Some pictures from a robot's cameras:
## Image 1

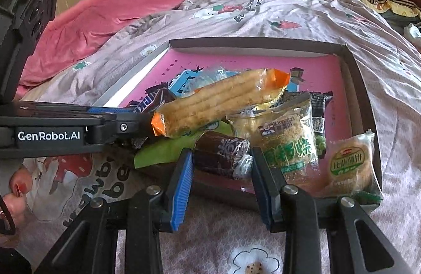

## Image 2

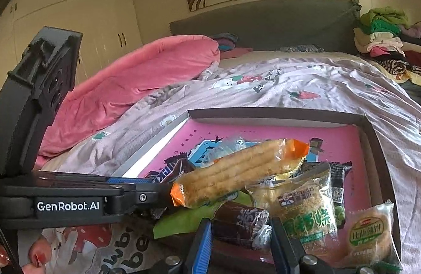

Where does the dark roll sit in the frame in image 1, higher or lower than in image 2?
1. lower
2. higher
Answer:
2
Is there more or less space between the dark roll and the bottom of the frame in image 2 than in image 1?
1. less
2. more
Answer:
1
